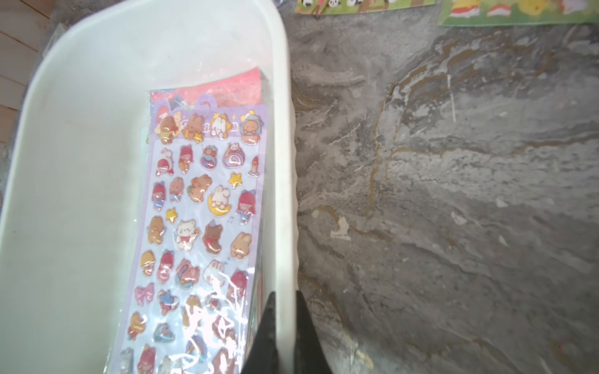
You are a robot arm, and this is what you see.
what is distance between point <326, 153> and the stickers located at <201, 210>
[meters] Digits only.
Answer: 0.090
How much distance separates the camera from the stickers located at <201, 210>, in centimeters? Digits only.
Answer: 13.4
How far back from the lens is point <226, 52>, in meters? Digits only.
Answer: 0.139
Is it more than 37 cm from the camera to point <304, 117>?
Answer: no
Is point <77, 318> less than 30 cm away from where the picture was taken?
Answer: yes
